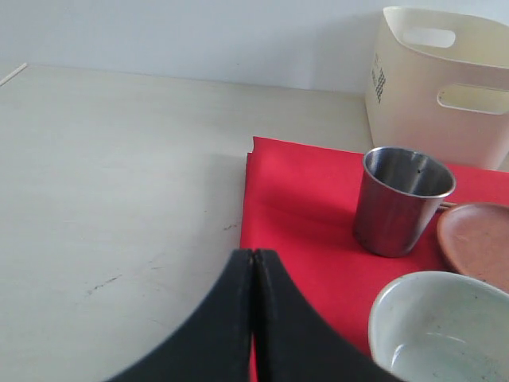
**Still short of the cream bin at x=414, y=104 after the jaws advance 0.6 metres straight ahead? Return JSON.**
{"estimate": false}

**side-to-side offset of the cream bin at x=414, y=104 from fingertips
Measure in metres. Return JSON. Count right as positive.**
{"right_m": 0.183}

